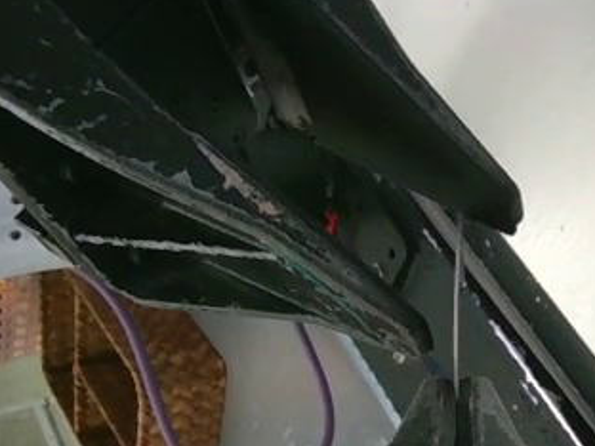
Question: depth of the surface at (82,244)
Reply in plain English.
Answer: Looking through the camera, the surface at (82,244) is about 19.3 centimeters away.

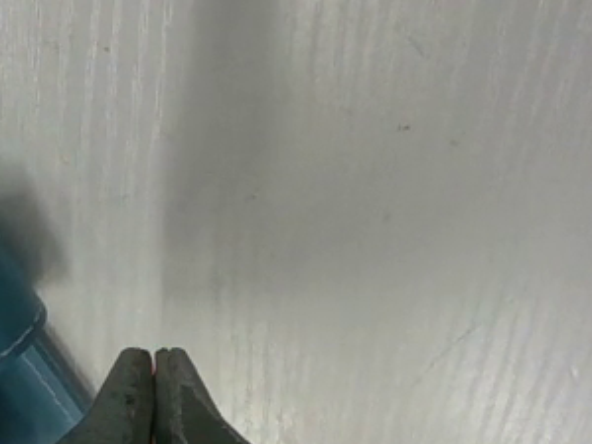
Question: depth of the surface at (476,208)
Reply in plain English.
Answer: Looking through the camera, the surface at (476,208) is about 16.3 centimeters away.

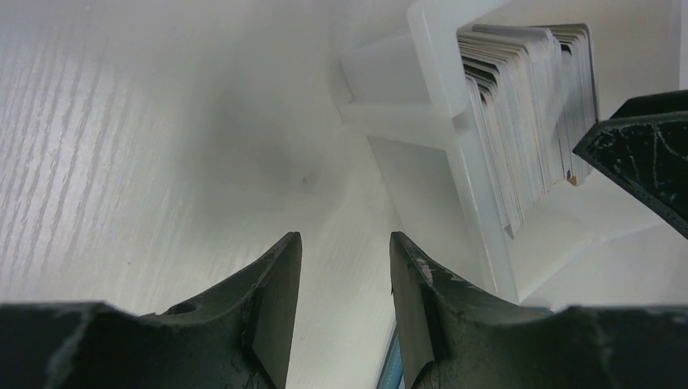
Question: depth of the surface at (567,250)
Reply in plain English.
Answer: Looking through the camera, the surface at (567,250) is about 21.0 centimeters away.

